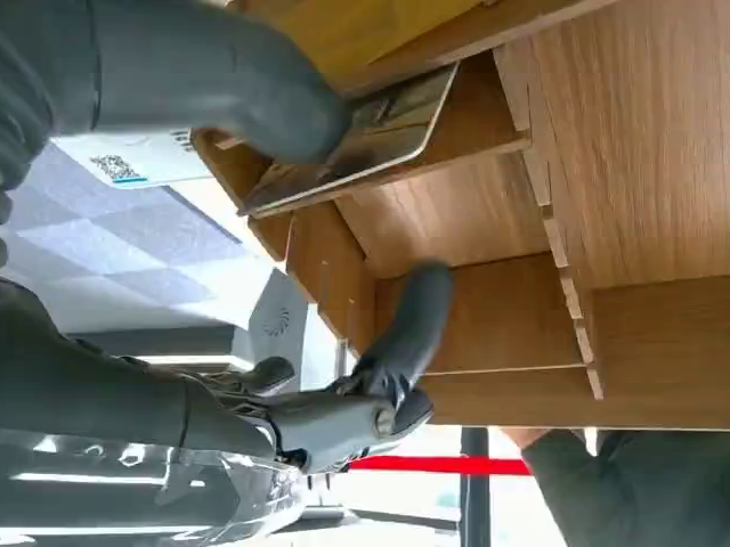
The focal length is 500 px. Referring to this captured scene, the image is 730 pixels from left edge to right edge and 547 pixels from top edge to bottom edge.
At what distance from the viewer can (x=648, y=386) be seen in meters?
0.202

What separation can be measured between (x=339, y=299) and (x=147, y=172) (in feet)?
0.400

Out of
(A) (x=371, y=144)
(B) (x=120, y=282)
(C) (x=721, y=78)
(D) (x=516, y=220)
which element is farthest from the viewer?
(B) (x=120, y=282)

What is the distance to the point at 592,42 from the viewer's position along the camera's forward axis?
15.3 centimetres

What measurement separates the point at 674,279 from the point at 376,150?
16.8 centimetres

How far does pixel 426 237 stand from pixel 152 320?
3.673 meters

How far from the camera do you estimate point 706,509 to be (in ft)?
2.320

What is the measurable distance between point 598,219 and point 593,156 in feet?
0.099

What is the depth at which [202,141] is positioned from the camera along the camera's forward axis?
0.161 m

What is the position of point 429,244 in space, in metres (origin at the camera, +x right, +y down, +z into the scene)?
(0.030, -0.013, 0.231)

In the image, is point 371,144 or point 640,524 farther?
point 640,524

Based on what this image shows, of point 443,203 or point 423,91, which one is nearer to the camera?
point 423,91

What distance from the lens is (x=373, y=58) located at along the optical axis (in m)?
0.134

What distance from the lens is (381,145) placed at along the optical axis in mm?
111

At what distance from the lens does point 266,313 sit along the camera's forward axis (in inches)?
56.07

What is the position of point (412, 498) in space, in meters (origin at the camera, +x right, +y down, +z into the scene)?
(0.350, 1.685, 3.678)

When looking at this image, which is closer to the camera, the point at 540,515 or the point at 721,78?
the point at 721,78

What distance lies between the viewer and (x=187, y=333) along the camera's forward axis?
11.705ft

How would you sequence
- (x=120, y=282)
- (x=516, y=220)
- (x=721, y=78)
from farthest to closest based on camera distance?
(x=120, y=282) > (x=516, y=220) > (x=721, y=78)

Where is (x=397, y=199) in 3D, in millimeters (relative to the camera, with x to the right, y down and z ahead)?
(14, -32, 215)

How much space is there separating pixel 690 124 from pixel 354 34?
0.115 metres

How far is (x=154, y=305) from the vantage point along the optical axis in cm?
316.5

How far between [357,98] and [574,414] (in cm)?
15.8
